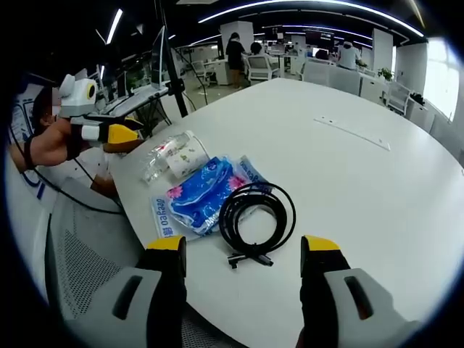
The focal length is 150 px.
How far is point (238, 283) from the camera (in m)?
0.16
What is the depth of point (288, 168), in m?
0.31
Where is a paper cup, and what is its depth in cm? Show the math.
Pixel: (192, 156)
Opposite edges: (179, 148), (196, 169)
Apparent size = √((196 - 179)² + (169 - 148)²) = 27 px
True size ≈ 5.4 cm
Depth = focal length · true size / apparent size = 150 · 5.4 / 27 = 30.0 cm
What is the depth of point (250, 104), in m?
0.59
